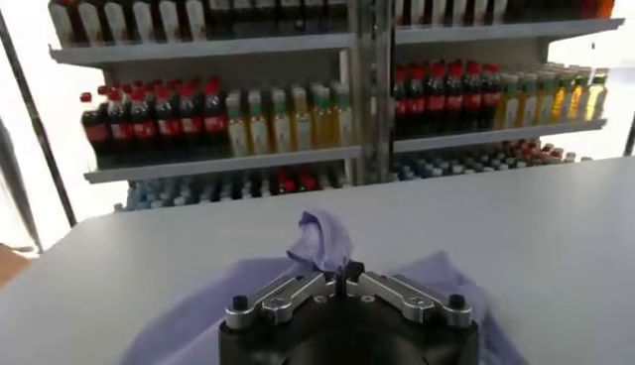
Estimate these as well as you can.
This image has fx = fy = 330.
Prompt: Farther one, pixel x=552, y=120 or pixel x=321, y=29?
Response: pixel x=552, y=120

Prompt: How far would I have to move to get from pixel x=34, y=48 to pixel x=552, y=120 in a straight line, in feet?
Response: 6.8 feet

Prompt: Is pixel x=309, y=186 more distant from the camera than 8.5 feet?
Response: no

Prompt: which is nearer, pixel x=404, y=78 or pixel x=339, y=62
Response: pixel x=404, y=78

